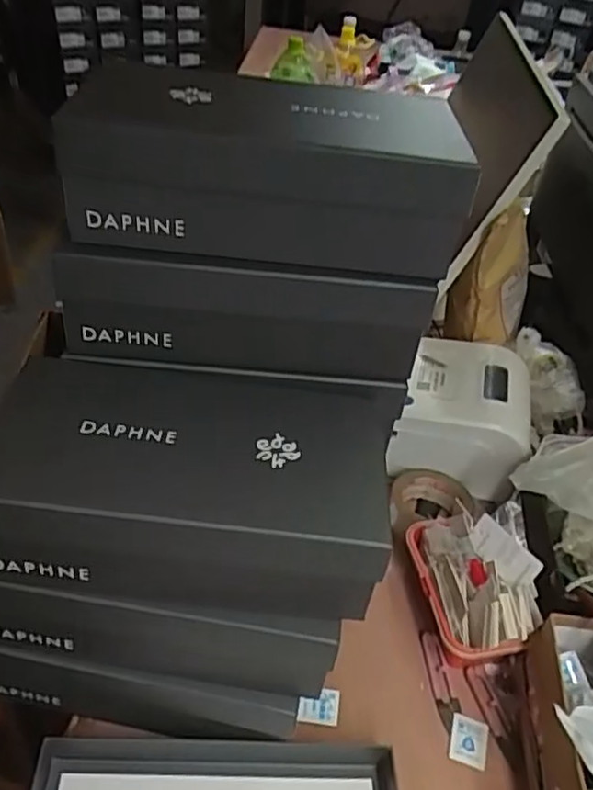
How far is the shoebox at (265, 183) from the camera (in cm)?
53.4
